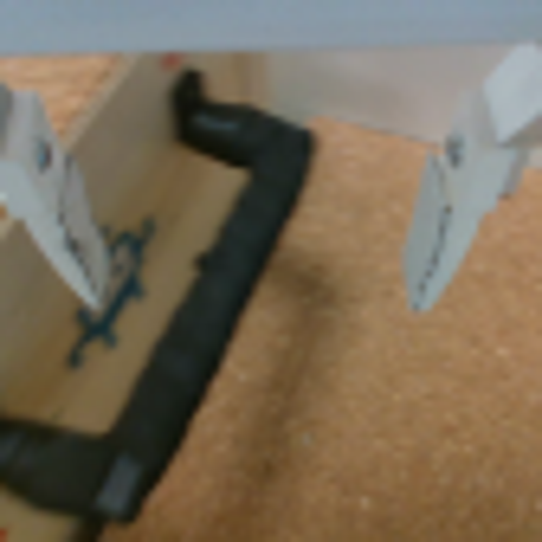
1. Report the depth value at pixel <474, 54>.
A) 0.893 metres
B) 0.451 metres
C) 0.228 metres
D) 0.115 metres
B
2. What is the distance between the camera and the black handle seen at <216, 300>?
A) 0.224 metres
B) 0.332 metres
B
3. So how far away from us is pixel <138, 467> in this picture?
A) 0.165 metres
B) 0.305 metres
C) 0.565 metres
B
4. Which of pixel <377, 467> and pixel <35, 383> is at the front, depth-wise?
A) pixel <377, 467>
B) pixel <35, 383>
B
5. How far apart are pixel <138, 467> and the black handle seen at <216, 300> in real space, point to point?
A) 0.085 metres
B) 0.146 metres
A
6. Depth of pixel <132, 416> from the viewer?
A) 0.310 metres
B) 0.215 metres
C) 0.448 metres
A
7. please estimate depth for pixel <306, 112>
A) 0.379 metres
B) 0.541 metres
B
